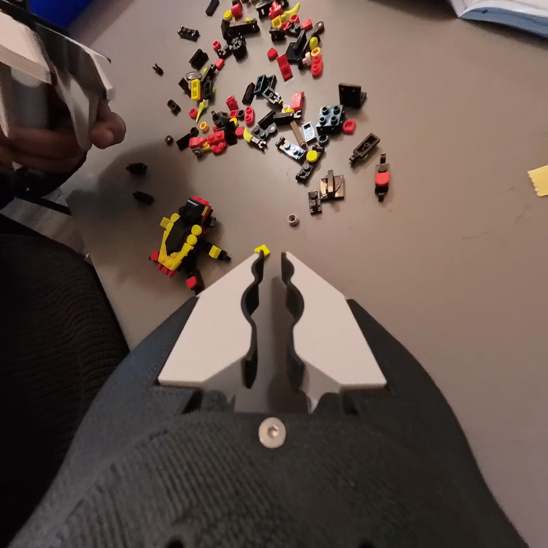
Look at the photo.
| farther item, the small grey round stud seen at [293, 219] vs the table seen at [444, 237] | The small grey round stud. |
| line length the small grey round stud seen at [293, 219] to the partly built model seen at [185, 240] | 8.3 cm. |
| the surface at [533, 297] to the table seen at [444, 237] straight line | 4.8 cm. |
| the partly built model seen at [185, 240] depth from viewpoint | 17.5 cm. |
| depth to the surface at [456, 288] | 12.6 cm. |
| spatial distance the surface at [456, 288] to the surface at [267, 84] | 20.9 cm. |
| the surface at [533, 297] camera range | 11.4 cm. |
| d(the surface at [350, 265], the surface at [39, 88]) | 25.0 cm. |
